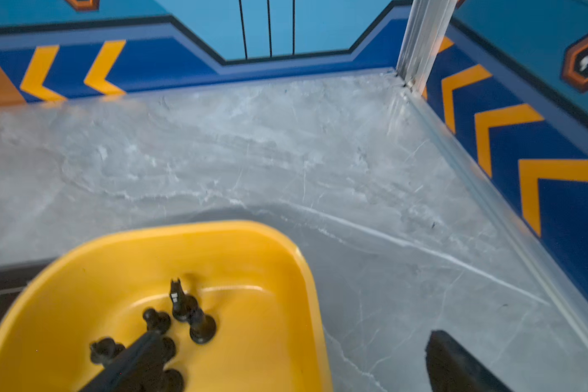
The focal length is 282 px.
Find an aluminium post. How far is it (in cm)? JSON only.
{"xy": [435, 7], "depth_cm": 39.2}
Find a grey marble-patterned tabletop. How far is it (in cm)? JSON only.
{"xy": [249, 149], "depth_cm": 32.3}
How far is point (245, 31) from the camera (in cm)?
40.0
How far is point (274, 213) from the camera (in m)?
0.268
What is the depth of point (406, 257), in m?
0.240
